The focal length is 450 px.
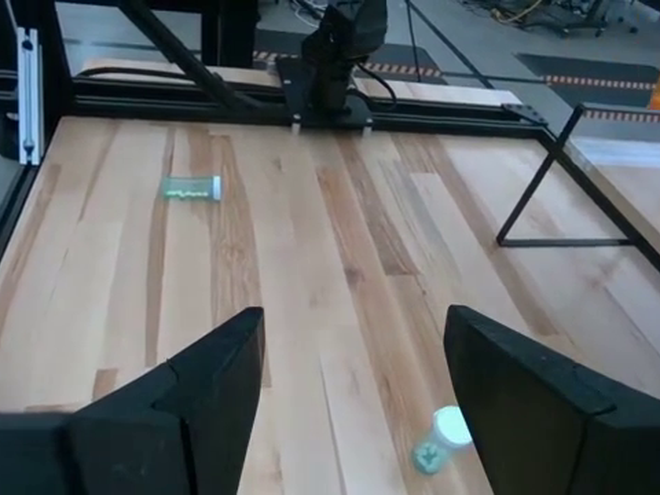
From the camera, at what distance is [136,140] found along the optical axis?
0.555 metres

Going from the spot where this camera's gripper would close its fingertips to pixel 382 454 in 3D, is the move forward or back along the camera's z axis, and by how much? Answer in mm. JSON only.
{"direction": "forward", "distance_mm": 224}

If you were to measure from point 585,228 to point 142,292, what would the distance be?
1.794 feet

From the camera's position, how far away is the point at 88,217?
44.7 centimetres

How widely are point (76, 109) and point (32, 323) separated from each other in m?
0.334

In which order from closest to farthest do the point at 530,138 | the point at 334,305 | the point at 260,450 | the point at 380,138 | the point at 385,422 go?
the point at 260,450 < the point at 385,422 < the point at 334,305 < the point at 380,138 < the point at 530,138

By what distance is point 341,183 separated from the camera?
0.568 meters

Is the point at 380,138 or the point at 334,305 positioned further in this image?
the point at 380,138

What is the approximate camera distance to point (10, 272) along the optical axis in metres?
0.384

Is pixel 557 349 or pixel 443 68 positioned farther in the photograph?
pixel 443 68

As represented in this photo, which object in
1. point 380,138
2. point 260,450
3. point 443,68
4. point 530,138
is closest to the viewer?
point 260,450

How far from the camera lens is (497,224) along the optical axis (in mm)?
565

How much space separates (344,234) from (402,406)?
0.203 m

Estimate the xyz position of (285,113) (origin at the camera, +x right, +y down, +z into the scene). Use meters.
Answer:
(-0.064, -0.190, 0.630)

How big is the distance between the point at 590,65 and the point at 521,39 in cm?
60.7

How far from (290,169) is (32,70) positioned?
0.314 m

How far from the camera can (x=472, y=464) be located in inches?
13.41

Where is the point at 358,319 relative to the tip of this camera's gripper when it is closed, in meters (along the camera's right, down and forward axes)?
(0.019, 0.049, 0.310)

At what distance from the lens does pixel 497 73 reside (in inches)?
128.27

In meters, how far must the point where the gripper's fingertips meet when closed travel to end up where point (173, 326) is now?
0.307

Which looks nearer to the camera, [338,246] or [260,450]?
[260,450]

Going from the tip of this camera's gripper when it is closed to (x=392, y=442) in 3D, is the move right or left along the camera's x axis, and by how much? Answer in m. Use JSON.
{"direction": "right", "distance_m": 0.041}

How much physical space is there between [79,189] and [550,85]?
3532 mm

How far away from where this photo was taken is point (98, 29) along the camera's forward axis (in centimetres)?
217.4

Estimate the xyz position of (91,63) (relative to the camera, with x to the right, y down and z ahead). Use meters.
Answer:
(-0.357, -0.274, 0.650)

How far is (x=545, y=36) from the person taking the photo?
162.57 inches

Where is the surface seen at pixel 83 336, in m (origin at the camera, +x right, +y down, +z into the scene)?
(-0.202, 0.072, 0.355)
